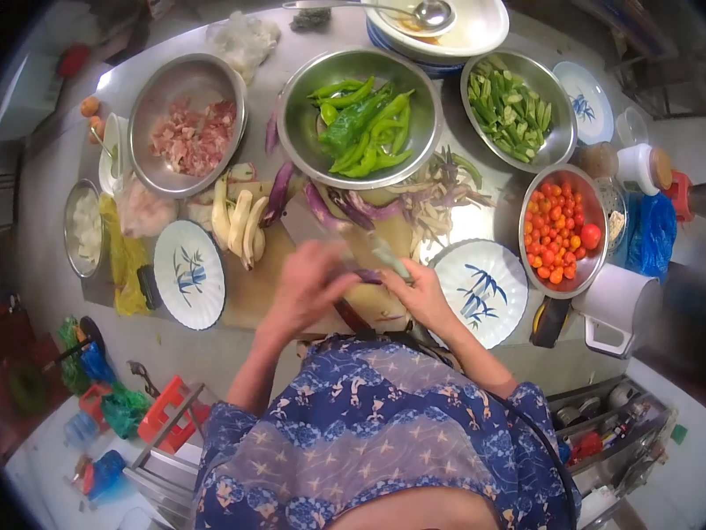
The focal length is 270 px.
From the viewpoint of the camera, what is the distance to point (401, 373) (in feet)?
0.934

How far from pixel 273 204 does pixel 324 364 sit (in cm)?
29.7

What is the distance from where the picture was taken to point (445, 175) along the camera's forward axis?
48.0 cm

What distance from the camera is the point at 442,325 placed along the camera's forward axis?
361 mm

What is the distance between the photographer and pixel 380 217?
47.0 centimetres

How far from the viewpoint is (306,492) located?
162 mm

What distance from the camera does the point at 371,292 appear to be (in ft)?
1.740

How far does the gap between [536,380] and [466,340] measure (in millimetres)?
1606

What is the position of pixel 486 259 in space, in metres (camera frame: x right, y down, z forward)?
(0.268, -0.011, 0.502)

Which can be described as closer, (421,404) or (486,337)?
(421,404)

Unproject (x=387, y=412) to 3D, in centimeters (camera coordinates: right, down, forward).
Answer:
(3.2, 14.5, 23.9)

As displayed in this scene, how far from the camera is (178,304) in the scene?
1.754 feet

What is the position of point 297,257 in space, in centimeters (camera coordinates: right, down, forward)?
(-7.7, -1.1, 37.3)

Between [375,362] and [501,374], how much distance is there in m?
0.214

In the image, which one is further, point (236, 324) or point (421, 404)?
point (236, 324)

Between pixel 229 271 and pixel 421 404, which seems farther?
pixel 229 271

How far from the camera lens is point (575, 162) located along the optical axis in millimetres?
398

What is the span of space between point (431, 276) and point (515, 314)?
29.6 centimetres

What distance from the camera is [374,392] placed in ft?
0.859

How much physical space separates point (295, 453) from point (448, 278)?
423mm

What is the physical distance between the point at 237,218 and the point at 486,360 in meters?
0.473
